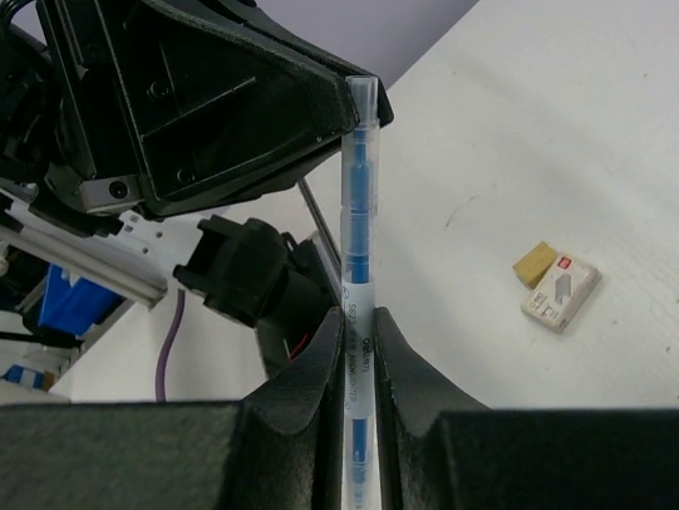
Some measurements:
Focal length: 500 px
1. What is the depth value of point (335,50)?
656 mm
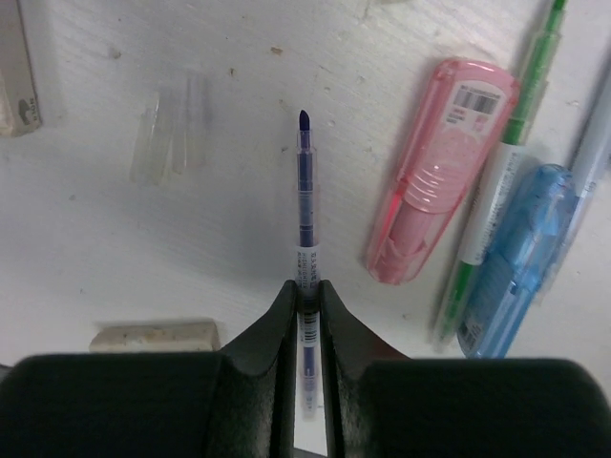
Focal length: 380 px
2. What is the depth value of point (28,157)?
131 mm
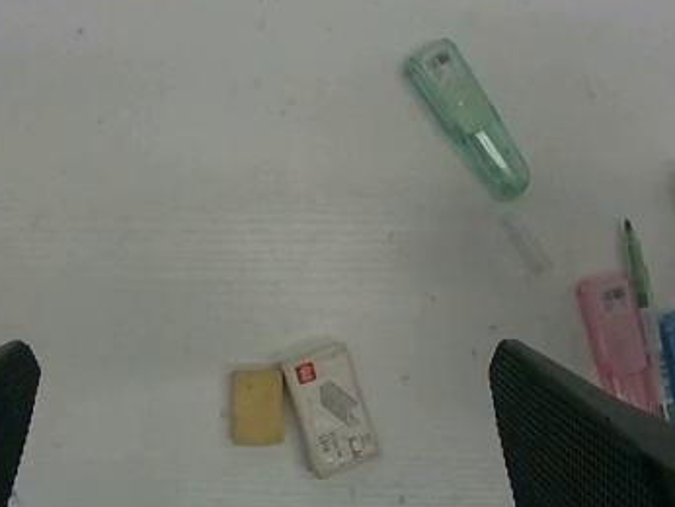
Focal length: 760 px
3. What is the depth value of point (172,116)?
353 mm
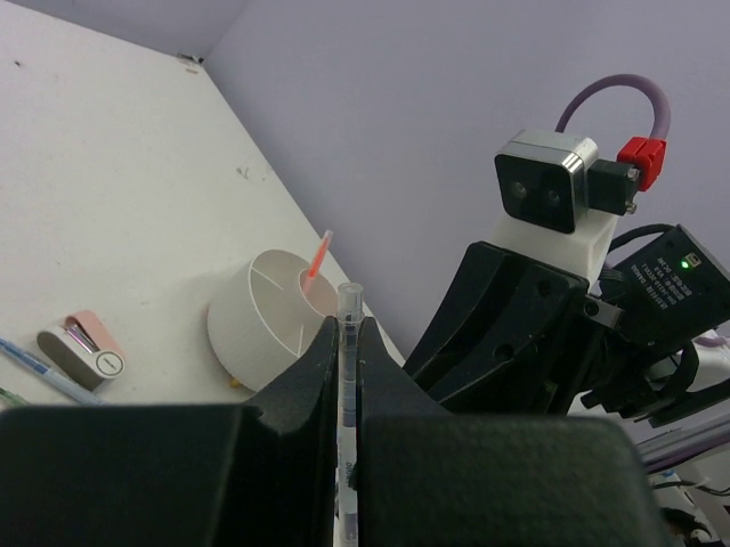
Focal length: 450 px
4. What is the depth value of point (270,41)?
820 mm
